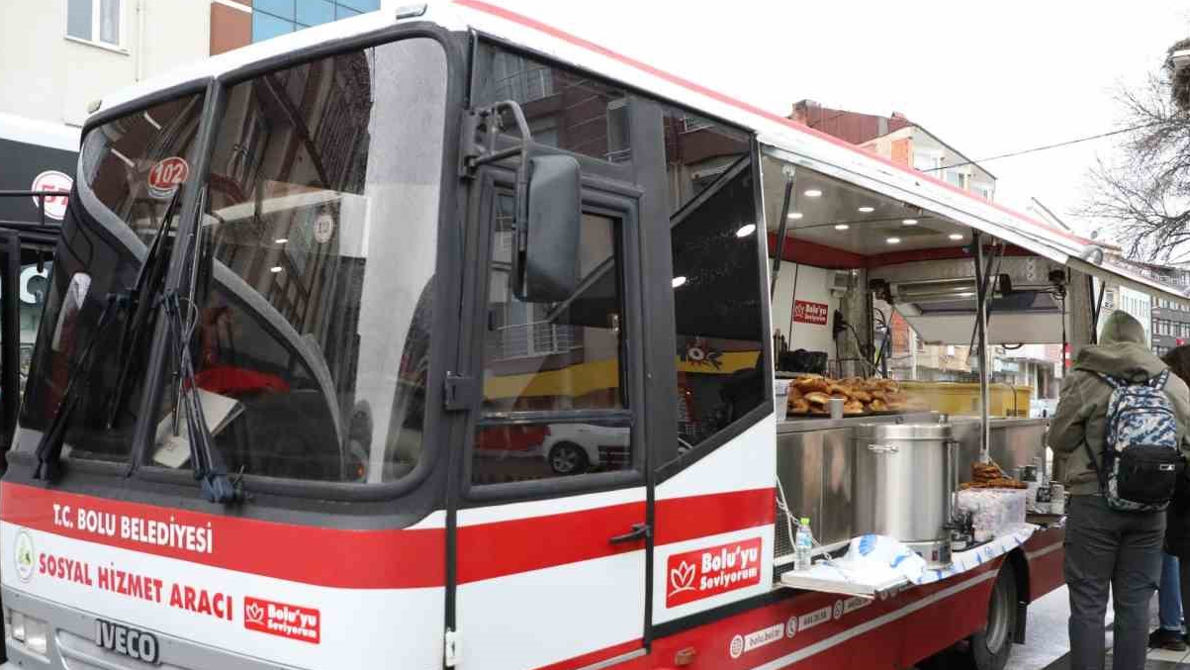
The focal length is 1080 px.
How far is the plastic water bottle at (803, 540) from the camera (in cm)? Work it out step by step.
Endpoints: (803, 516), (803, 570)
Real size ≈ 23.0 cm
Apparent size = 570 − 516 = 54 px
Distance from the camera = focal length × real size ÷ apparent size = 1080 × 23.0 ÷ 54 = 460.0 cm
